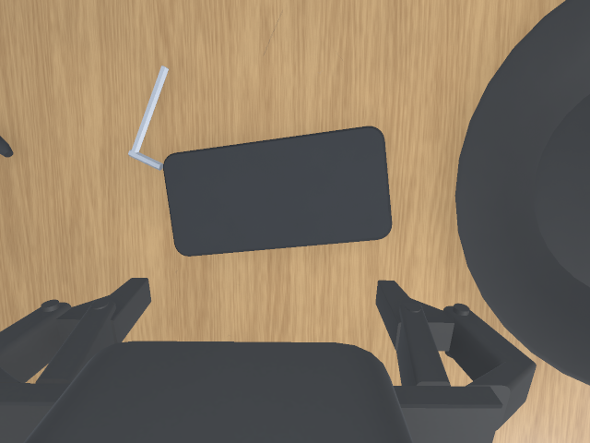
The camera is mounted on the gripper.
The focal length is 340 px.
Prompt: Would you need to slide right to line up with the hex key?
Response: No

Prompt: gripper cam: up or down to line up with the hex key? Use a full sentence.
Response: In the gripper's camera frame, the direction toward the hex key is up.

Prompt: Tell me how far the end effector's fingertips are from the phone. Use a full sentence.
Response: The distance from the fingertips to the phone is 11.0 cm.

